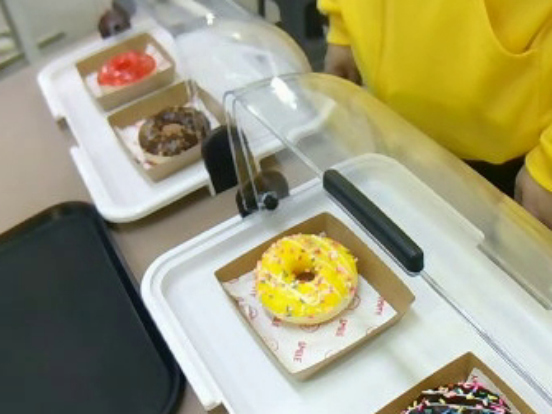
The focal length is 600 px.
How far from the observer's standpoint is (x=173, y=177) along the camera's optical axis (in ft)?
2.315

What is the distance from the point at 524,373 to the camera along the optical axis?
0.428 m

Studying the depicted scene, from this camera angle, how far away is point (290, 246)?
55.1 centimetres

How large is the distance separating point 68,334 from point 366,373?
0.988 ft

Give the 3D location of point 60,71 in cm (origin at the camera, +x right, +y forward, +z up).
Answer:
(-36.3, 94.6, 22.8)

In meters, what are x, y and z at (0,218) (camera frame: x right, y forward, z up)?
(-0.359, 0.725, -0.010)

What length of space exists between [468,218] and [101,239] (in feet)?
1.418

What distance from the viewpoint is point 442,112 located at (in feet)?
2.089

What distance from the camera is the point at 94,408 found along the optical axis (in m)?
0.507

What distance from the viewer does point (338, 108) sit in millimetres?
481

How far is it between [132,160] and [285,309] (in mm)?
334

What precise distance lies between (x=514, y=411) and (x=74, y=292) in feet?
1.475

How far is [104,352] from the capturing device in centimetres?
54.9

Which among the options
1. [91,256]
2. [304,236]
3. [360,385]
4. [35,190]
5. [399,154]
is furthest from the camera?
[35,190]

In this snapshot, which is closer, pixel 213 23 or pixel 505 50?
pixel 505 50

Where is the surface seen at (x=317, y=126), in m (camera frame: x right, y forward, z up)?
(0.030, 0.443, 0.060)

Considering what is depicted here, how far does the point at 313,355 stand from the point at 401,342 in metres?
0.077

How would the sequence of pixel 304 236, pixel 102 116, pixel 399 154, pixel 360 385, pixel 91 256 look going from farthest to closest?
pixel 102 116, pixel 91 256, pixel 304 236, pixel 360 385, pixel 399 154

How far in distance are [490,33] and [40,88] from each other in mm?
742

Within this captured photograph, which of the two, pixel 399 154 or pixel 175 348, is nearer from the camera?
pixel 399 154

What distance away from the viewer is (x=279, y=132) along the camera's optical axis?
43.3 centimetres

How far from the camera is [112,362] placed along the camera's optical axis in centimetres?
53.9
